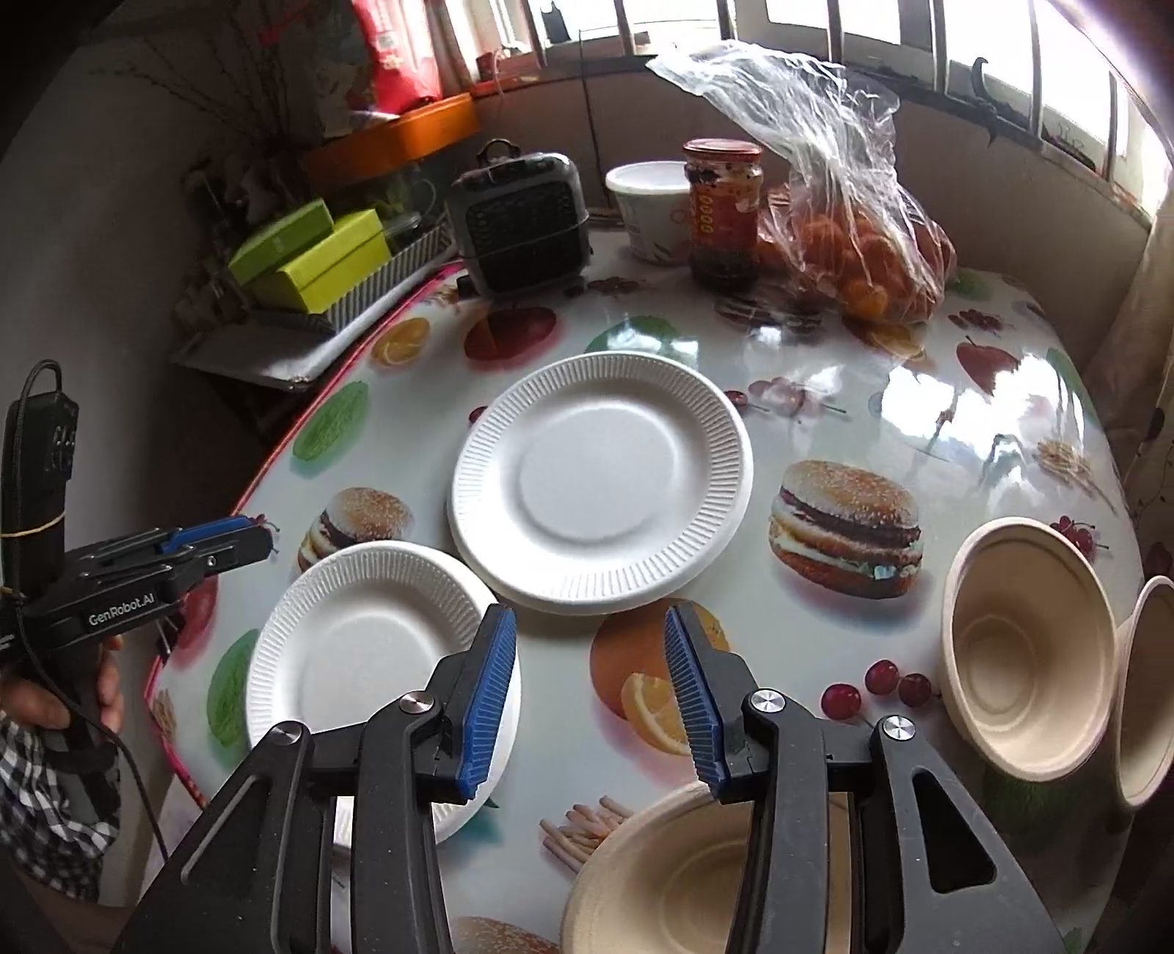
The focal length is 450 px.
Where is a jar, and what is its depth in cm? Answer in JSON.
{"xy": [723, 170], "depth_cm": 26.9}
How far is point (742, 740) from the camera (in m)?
0.07
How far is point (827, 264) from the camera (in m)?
0.31
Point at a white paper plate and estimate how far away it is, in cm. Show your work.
Position in the image: (605, 478)
Endpoints: (450, 522), (748, 443)
Size in pixels = √((748 - 450)² + (522 - 443)²) = 308 px
True size ≈ 17.4 cm
Distance = focal length · true size / size in pixels = 450 · 17.4 / 308 = 25.4 cm
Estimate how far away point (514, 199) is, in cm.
31.5
